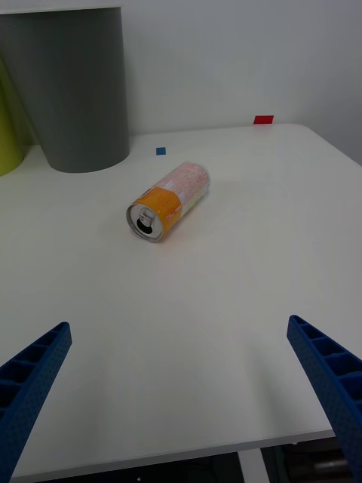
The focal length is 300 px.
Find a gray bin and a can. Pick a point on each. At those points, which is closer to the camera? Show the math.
Gray bin: at (72, 79), depth ~ 41.8 cm
Can: at (156, 212), depth ~ 33.2 cm
Compare the depths: 33.2 < 41.8
Closer: can
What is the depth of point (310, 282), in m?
0.297
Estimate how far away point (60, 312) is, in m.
0.283
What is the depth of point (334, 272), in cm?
30.6
